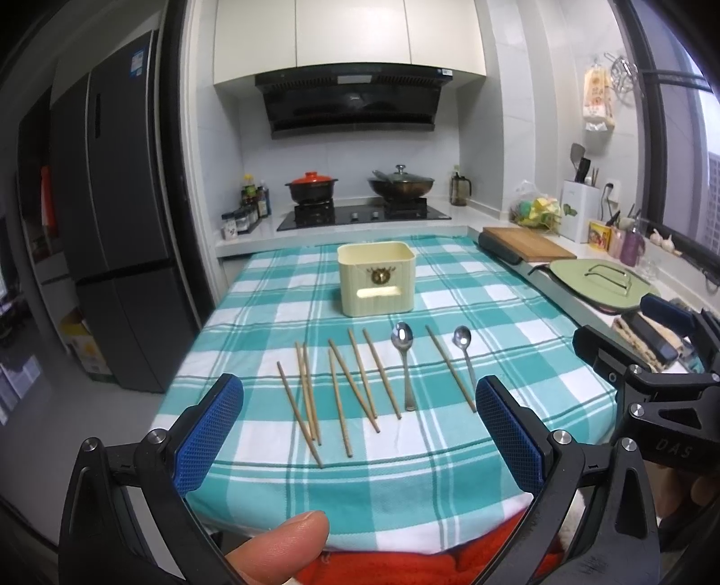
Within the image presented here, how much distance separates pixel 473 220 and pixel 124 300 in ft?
5.51

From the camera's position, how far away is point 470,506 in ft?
0.76

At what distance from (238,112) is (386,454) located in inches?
65.40

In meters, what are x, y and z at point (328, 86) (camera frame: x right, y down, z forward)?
(-0.136, -1.005, 1.035)

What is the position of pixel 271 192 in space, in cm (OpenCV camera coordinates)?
(-49.1, -60.1, 146.0)

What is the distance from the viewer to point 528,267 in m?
0.67

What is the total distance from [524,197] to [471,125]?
21.25 inches

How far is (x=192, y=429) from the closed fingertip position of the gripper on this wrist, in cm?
8.0

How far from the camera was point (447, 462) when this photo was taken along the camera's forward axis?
0.943 ft

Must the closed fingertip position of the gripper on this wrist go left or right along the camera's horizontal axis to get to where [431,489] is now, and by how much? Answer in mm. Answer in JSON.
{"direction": "right", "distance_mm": 86}

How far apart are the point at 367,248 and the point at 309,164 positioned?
1.02m

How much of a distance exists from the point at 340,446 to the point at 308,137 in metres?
1.50

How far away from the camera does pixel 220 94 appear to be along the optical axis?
92.9cm

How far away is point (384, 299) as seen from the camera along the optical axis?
0.59 m

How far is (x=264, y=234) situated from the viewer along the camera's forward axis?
107.1 cm

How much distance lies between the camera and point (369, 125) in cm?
126.6

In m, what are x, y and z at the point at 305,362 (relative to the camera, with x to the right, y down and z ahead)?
(-0.092, 0.114, 0.480)

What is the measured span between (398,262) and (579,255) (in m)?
0.74

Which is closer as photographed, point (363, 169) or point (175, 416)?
point (175, 416)

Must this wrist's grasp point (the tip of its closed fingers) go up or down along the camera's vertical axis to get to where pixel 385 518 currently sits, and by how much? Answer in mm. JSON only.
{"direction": "down", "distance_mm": 206}

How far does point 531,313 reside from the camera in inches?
22.09

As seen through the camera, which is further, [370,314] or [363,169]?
[363,169]

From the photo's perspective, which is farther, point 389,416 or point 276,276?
point 276,276

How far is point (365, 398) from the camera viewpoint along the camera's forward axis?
0.40m

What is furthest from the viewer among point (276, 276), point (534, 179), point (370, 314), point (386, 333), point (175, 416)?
point (534, 179)

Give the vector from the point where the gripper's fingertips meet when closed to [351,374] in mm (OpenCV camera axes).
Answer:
(-10, 92, 319)

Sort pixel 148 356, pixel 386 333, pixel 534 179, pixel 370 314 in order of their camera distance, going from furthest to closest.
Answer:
pixel 148 356 > pixel 534 179 > pixel 370 314 > pixel 386 333
